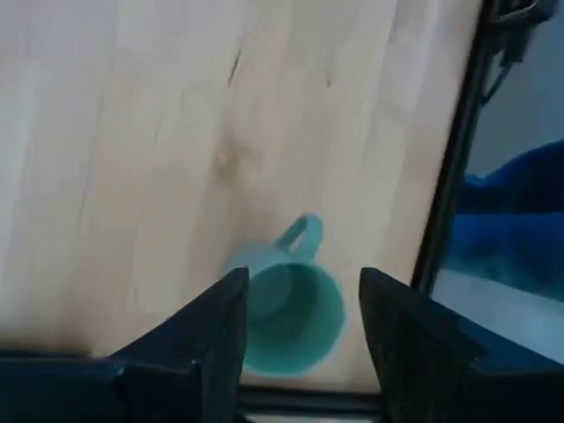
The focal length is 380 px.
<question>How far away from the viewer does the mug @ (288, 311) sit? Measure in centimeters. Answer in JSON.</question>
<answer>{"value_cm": 34.4}</answer>
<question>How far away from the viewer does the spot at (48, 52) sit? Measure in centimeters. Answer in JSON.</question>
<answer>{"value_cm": 28.7}</answer>
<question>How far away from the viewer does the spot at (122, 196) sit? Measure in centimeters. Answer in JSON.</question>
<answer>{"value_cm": 31.7}</answer>
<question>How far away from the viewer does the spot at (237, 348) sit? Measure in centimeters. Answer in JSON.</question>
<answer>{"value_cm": 8.7}</answer>
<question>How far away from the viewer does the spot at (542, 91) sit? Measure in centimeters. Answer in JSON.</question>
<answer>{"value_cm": 42.4}</answer>
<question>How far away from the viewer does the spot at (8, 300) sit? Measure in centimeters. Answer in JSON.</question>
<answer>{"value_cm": 30.0}</answer>
